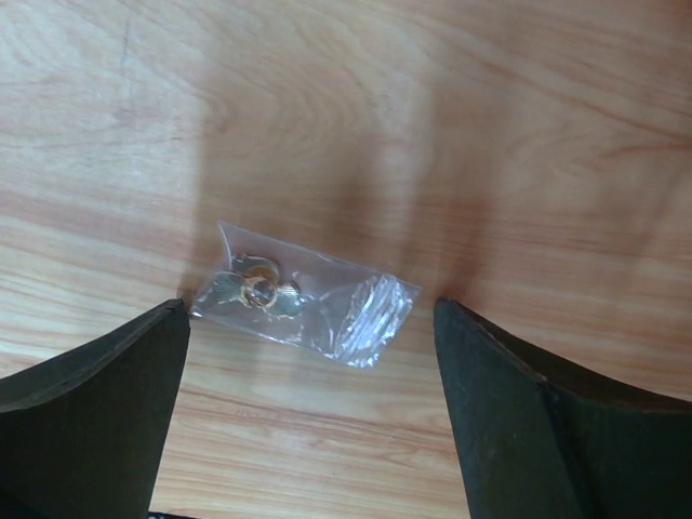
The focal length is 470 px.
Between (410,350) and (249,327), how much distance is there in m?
0.06

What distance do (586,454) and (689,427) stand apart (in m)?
0.02

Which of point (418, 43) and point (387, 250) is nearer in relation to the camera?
point (418, 43)

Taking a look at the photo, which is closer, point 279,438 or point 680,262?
point 680,262

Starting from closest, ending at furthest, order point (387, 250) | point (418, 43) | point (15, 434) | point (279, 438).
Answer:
1. point (15, 434)
2. point (418, 43)
3. point (387, 250)
4. point (279, 438)

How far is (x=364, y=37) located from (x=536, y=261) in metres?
0.08

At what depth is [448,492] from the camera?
0.19 meters

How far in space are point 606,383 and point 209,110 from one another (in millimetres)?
110

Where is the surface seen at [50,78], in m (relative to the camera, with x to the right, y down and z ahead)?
(-0.079, -0.048, 0.116)

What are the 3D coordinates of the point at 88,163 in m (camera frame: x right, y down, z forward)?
(-0.074, -0.027, 0.126)

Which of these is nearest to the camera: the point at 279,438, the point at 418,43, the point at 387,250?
the point at 418,43

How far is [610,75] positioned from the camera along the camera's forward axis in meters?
0.13

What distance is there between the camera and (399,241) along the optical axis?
143 mm

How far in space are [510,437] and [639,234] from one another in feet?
0.29

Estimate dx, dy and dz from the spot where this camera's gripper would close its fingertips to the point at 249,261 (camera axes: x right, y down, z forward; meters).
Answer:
(-0.012, -0.017, -0.006)

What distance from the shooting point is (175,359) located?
13.5 cm

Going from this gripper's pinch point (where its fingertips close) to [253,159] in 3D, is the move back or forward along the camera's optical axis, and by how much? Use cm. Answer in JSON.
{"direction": "back", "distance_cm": 1.9}

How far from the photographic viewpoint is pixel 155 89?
12.0 cm

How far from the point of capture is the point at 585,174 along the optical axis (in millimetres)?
138

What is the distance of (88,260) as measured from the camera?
13.9 cm

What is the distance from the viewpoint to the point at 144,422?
110 millimetres

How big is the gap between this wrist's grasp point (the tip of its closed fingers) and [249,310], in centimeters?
1.4

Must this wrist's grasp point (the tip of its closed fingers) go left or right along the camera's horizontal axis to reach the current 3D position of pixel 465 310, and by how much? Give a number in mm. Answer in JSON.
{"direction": "right", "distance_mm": 51}

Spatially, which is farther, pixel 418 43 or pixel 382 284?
pixel 382 284

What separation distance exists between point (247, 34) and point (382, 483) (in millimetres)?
168

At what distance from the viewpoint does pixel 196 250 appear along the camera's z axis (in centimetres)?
14.0

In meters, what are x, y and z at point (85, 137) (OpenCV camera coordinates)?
(-0.073, -0.034, 0.124)
